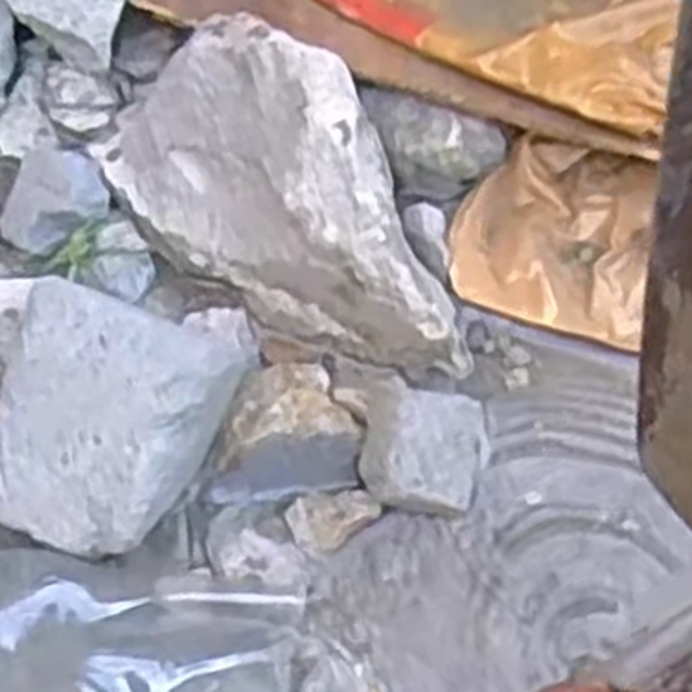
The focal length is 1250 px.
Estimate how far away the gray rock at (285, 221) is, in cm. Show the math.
Opposite edges: (118, 117), (472, 362)
Actual size ≈ 18.3 cm
Size in pixels = √((472 - 118)² + (362 - 117)²) = 431 px
Depth = focal length · actual size / size in pixels = 1250 · 18.3 / 431 = 53.1 cm
